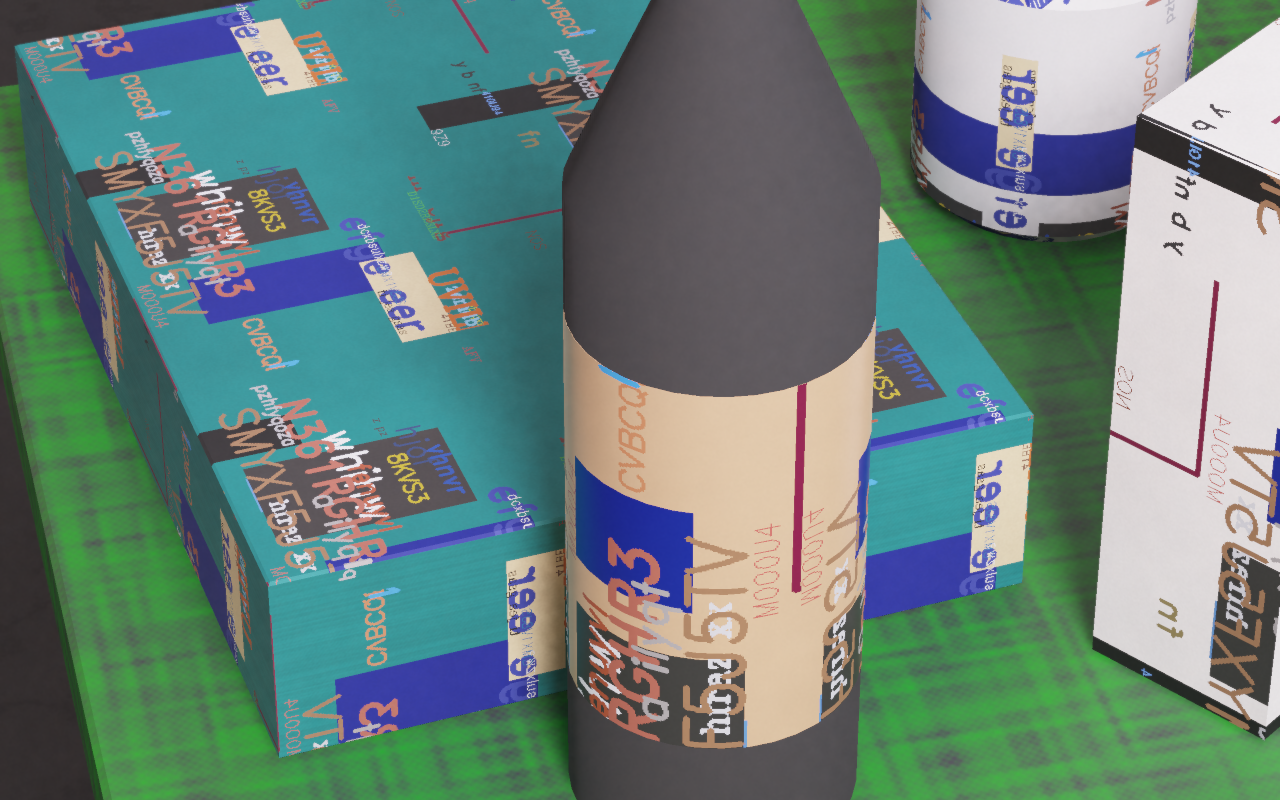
Does the gap between the lens and the spot at (935, 136) exceed 2ft? Return JSON.
Answer:
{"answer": true}
Camera-wise, the spot at (51, 785) or the spot at (220, 39), which is closer? Return JSON.
Answer:
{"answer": "spot at (220, 39)"}
So how far away from us is the spot at (585, 567) in this picture? (in feet) Return JSON.
Answer:
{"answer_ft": 3.5}
The spot at (1263, 156) or the spot at (212, 5), which one's closer? Return JSON.
Answer:
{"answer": "spot at (1263, 156)"}
the depth at the box at pixel (409, 341)? (in feet) Return JSON.
Answer:
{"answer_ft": 3.9}
What's the depth of the spot at (1271, 308) in this frame? (in feet) Return JSON.
Answer:
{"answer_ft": 3.5}
Estimate the distance that separates the spot at (1263, 156) and the box at pixel (409, 341). (in feet) Return JSON.
Answer:
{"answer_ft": 0.8}
How far from the spot at (212, 5) is the spot at (585, 567)? (in feet) Return JSON.
Answer:
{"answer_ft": 6.6}
